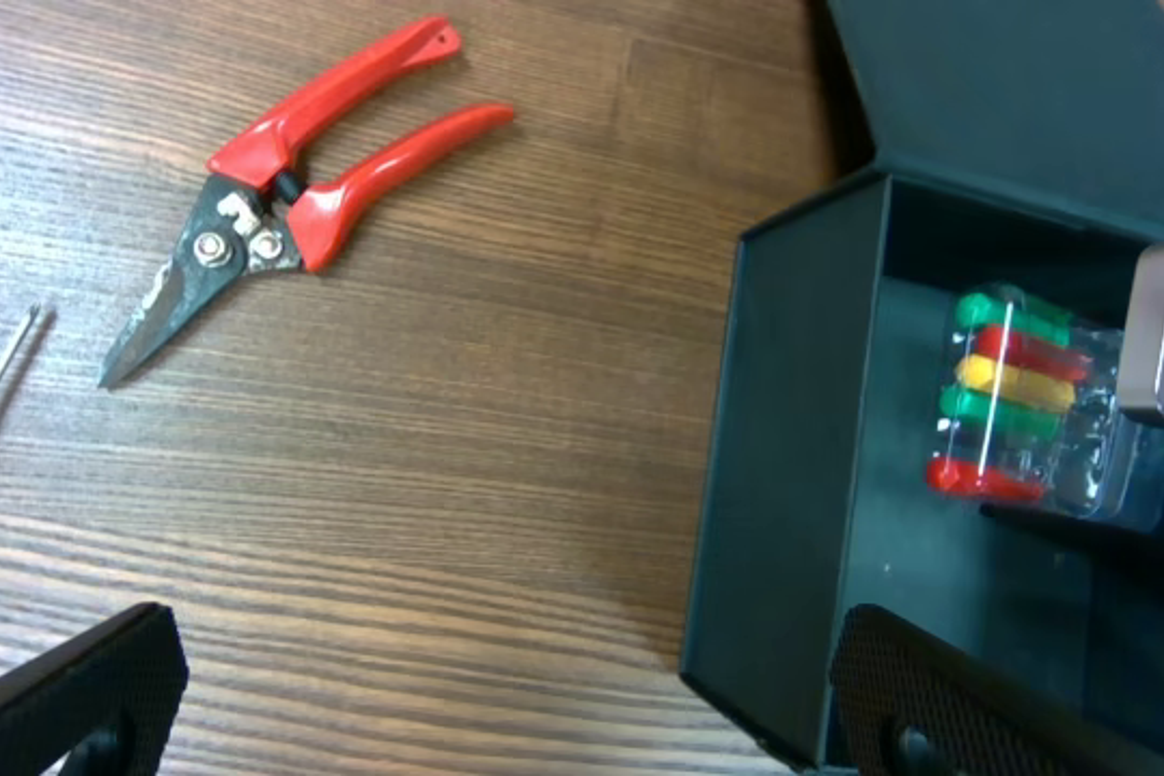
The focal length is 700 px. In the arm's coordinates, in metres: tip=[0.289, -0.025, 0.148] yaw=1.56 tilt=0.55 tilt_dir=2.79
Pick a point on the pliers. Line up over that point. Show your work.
Pliers: at (270, 223)
Where the gripper would land: (420, 505)
Gap right in the image ~ -0.054 m
Gap up in the image ~ 0.097 m
Image right, in the arm's axes = (cos(yaw), sin(yaw)) = (cos(1.56), sin(1.56)) = (0.011, 1.000)
Image up, in the arm's axes = (-sin(yaw), cos(yaw)) = (-1.000, 0.011)
Move = gap right * image right + gap up * image up = -0.054 * (0.011, 1.000) + 0.097 * (-1.000, 0.011) = (-0.098, -0.053) m
New position = tip + move = (0.289, -0.025) + (-0.098, -0.053) = (0.191, -0.078) m
Length of the move = sqrt((-0.098)**2 + (-0.053)**2) = 0.111 m
Lined up before moving (within 0.02 m)? 0.111 >= 0.02, so no
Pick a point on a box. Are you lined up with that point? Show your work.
Box: at (1027, 179)
Where the gripper would land: (420, 505)
Gap right in the image ~ 0.186 m
Gap up in the image ~ 0.110 m
Image right, in the arm's axes = (cos(yaw), sin(yaw)) = (cos(1.56), sin(1.56)) = (0.011, 1.000)
Image up, in the arm's axes = (-sin(yaw), cos(yaw)) = (-1.000, 0.011)
Move = gap right * image right + gap up * image up = 0.186 * (0.011, 1.000) + 0.110 * (-1.000, 0.011) = (-0.108, 0.187) m
New position = tip + move = (0.289, -0.025) + (-0.108, 0.187) = (0.181, 0.162) m
Length of the move = sqrt((-0.108)**2 + 0.187**2) = 0.216 m
Lined up (within 0.02 m)? 0.216 >= 0.02, so no
